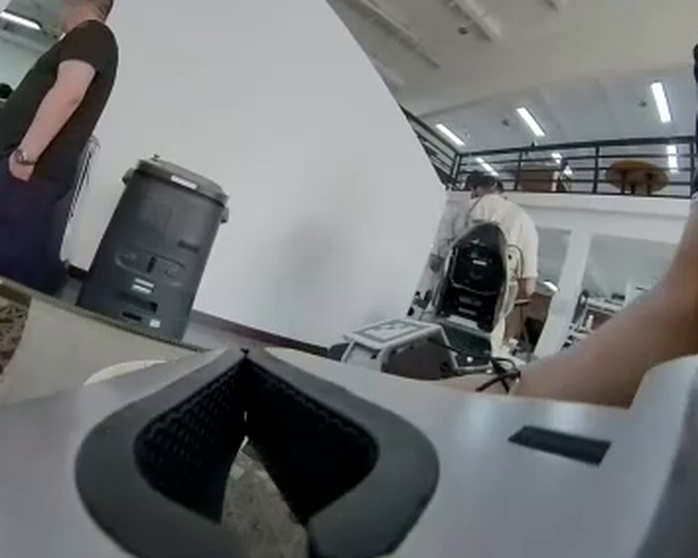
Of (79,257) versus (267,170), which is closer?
(79,257)

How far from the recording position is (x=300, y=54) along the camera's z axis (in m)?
1.907

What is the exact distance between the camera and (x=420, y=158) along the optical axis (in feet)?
9.498

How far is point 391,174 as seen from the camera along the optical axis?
8.891ft

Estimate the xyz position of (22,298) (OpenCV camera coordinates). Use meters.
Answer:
(-0.520, 0.070, 0.308)

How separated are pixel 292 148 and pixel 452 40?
5376 mm

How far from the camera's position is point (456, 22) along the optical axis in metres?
4.490

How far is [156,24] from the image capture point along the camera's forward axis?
123.6 cm

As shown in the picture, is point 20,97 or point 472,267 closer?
point 20,97

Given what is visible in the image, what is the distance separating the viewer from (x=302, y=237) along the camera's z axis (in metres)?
2.341

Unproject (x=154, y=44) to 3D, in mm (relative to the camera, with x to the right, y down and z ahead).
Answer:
(-1197, -1554, 1276)

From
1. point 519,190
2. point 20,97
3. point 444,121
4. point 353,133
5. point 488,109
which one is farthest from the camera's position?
point 444,121

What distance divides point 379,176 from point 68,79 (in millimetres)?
2449

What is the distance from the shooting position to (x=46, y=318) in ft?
1.064

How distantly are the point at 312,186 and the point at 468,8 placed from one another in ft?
16.043

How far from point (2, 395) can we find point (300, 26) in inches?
107.01

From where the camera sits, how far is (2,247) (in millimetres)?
518

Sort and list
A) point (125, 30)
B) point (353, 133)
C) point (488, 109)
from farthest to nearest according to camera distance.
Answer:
point (488, 109) > point (353, 133) > point (125, 30)

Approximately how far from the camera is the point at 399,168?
2.752 meters

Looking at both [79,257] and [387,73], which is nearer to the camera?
[79,257]

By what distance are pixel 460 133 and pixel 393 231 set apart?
6008 millimetres

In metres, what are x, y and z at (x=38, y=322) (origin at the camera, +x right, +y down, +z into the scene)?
(-0.460, 0.101, 0.305)

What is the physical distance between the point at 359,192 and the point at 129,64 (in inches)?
81.71
